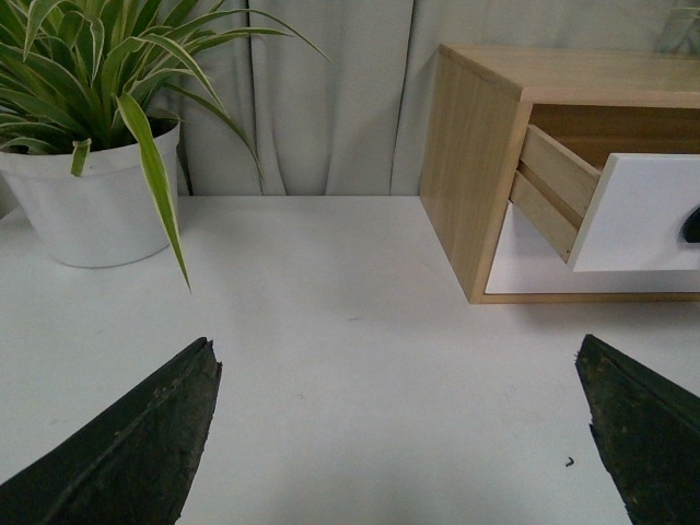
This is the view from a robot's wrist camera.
Tell me the distance from the viewpoint to the white pot at pixel (93, 209). I need it in m.
=> 0.416
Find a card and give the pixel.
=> not visible
Which of the spot at pixel (321, 288) and the spot at pixel (592, 207) is the camera farther from?
=> spot at pixel (321, 288)
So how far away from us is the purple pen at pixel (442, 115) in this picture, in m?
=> no purple pen in view
